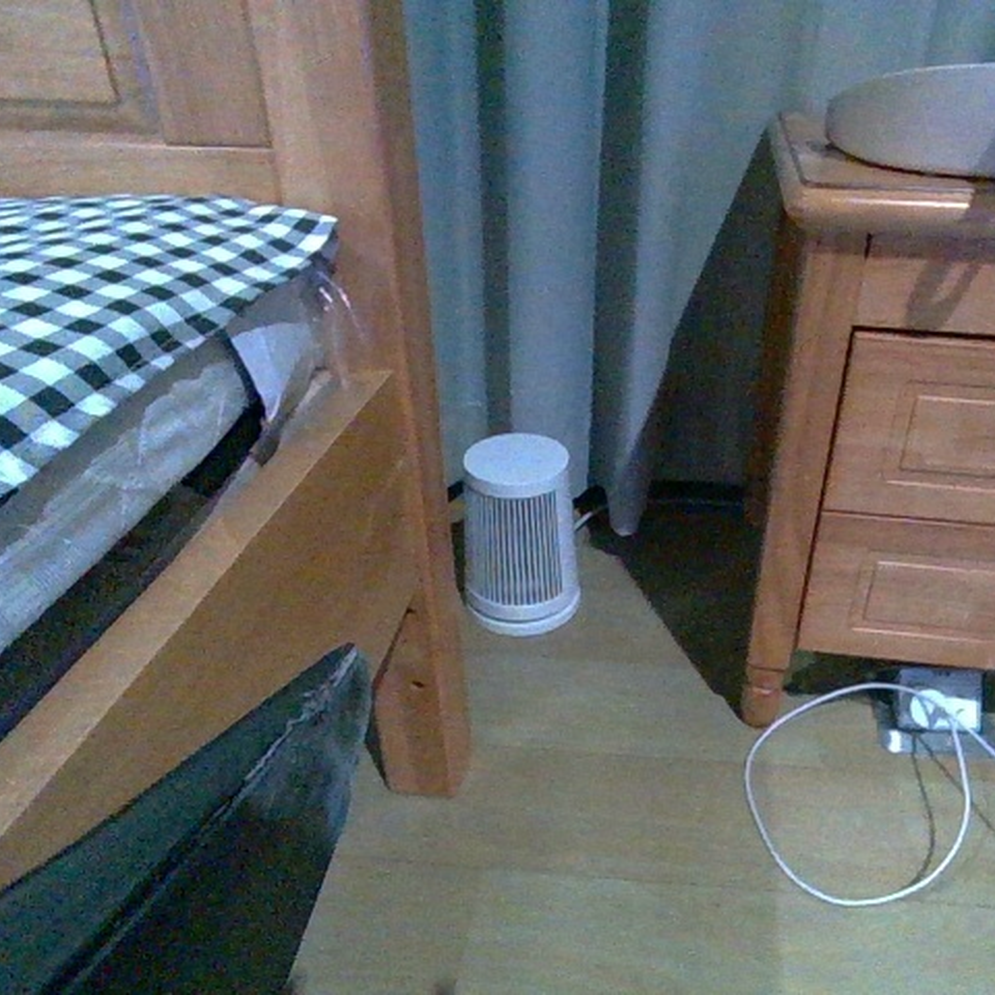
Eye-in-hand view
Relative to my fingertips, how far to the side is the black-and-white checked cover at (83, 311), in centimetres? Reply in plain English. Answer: I need to move sideways to line up with the black-and-white checked cover at (83, 311), and the move is 20.0 cm to the left.
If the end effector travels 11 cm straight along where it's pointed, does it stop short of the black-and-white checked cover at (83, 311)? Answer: Yes
